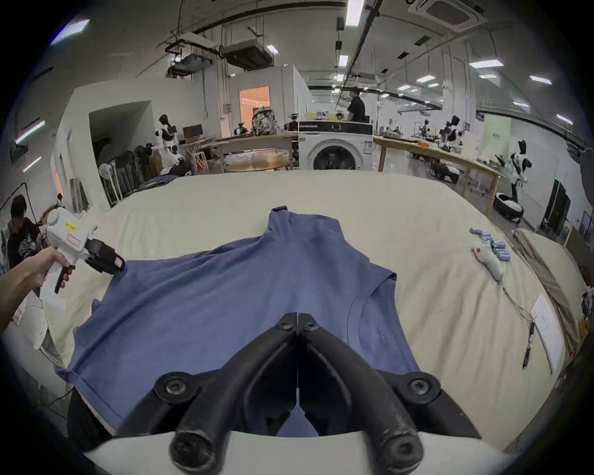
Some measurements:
I want the one farther from the camera, the surface at (x=174, y=148) or the surface at (x=330, y=203).
Between the surface at (x=174, y=148) and the surface at (x=330, y=203), the one lying at greater depth is the surface at (x=174, y=148).

What's the depth of the surface at (x=378, y=223) in this frame? (Unit: centimetres)
The camera depth at the surface at (x=378, y=223) is 43.3 cm.

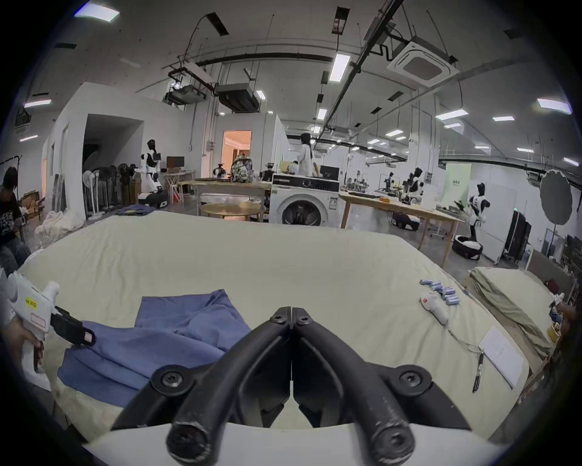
I want the one farther from the camera, the surface at (x=323, y=239) or the surface at (x=227, y=142).
Between the surface at (x=323, y=239) and the surface at (x=227, y=142), the one lying at greater depth is the surface at (x=227, y=142).

What's the depth of the surface at (x=405, y=307) in this frame? (Unit: centimetres)
The camera depth at the surface at (x=405, y=307) is 39.0 cm.

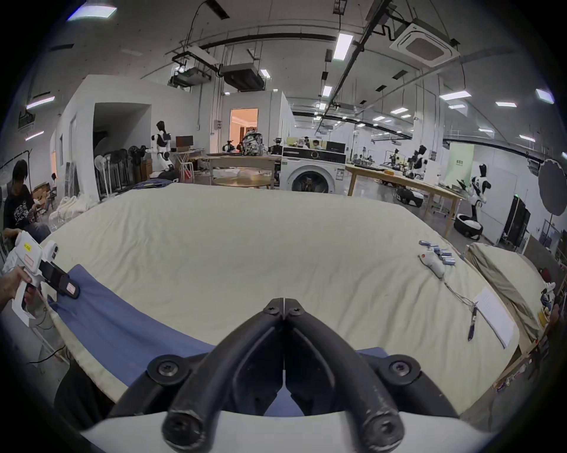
I want the one farther from the camera, the surface at (x=333, y=231) or the surface at (x=157, y=189).
Between the surface at (x=333, y=231) and the surface at (x=157, y=189), the one lying at greater depth is the surface at (x=157, y=189).

What's the depth of the surface at (x=410, y=263) in this frame? (Unit: centimetres)
The camera depth at the surface at (x=410, y=263) is 41.5 cm.

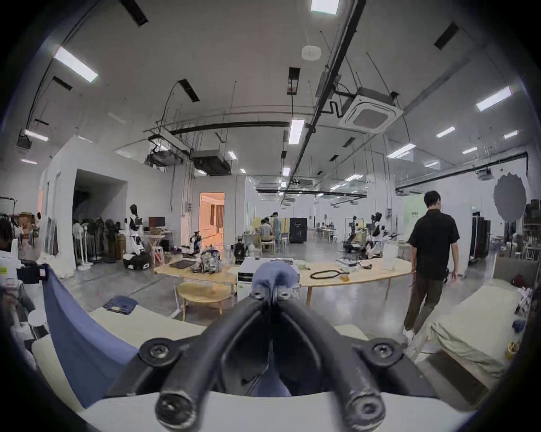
I want the one farther from the camera, the surface at (x=194, y=203) or the surface at (x=273, y=207).
Between the surface at (x=194, y=203) and the surface at (x=273, y=207), the one lying at greater depth is the surface at (x=273, y=207).

What's the depth of the surface at (x=179, y=114) in this frame? (Unit: centimetres)
The camera depth at the surface at (x=179, y=114) is 460.1 cm.

